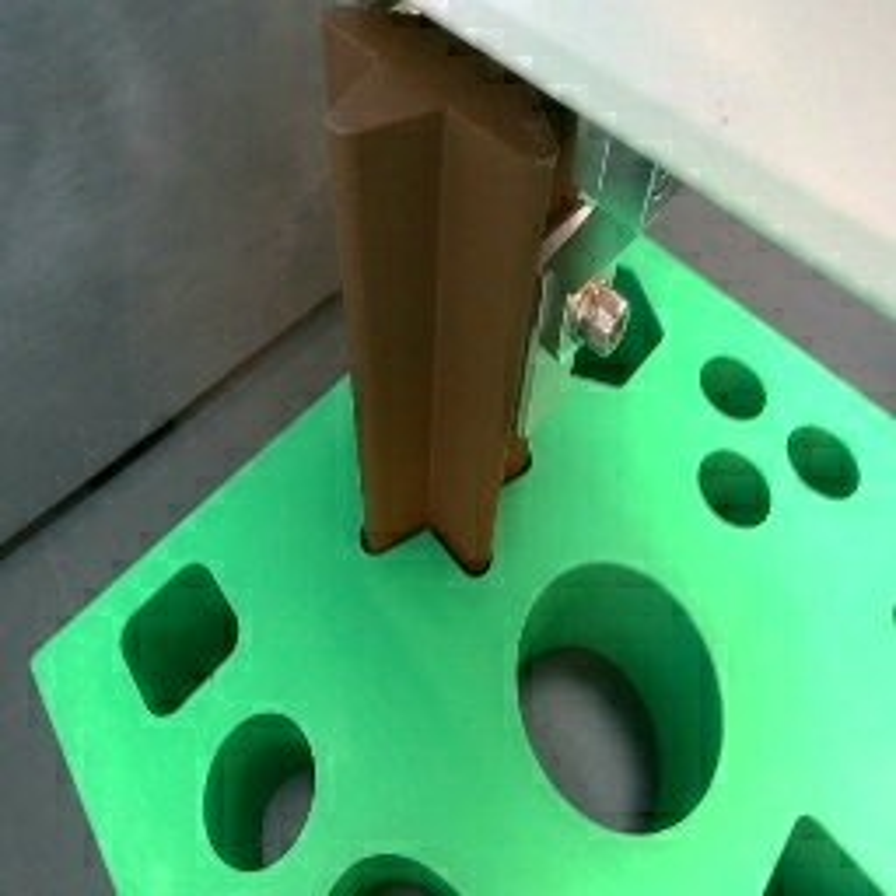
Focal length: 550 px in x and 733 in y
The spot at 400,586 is 0.048 metres above the work surface.
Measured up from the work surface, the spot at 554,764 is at 0.000 metres.
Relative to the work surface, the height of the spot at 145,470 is 0.000 metres.
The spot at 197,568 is 0.046 metres above the work surface.
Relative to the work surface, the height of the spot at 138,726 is 0.047 metres.
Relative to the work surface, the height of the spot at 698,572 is 0.048 metres.
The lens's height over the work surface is 0.188 metres.
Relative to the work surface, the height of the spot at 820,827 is 0.045 metres.
